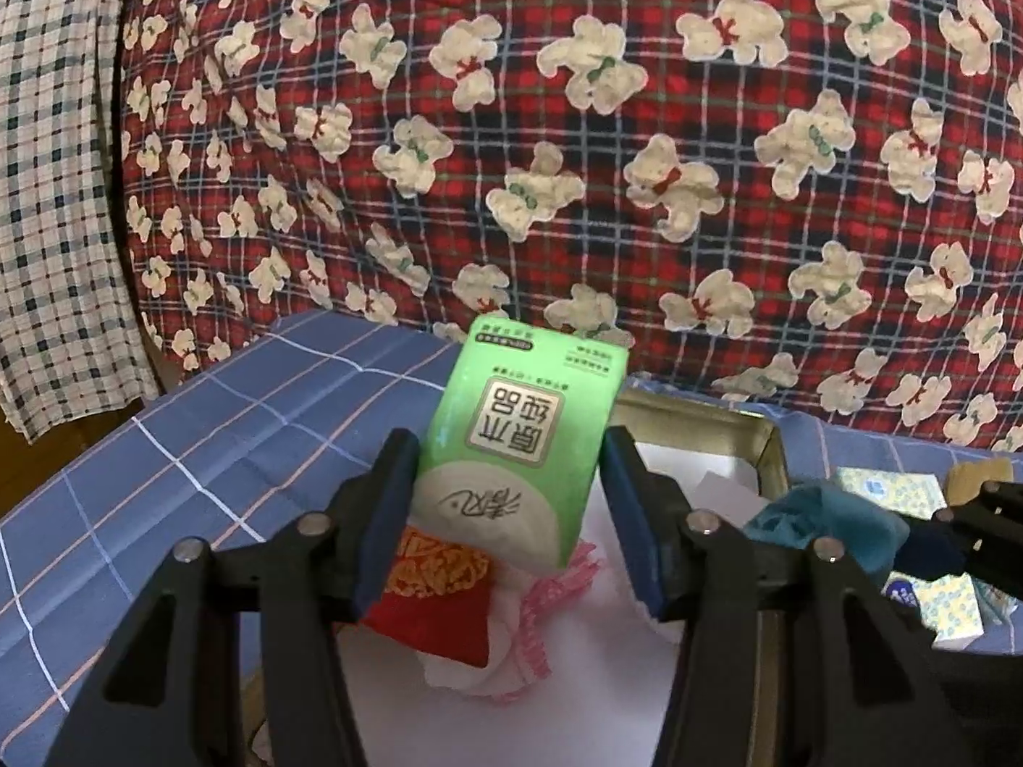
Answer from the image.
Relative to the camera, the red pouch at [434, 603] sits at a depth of 13 cm.
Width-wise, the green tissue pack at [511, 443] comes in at 5 cm.
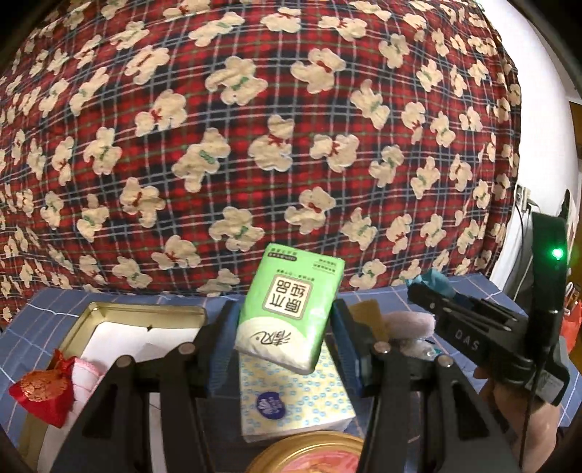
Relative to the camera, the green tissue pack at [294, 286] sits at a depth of 12 cm.
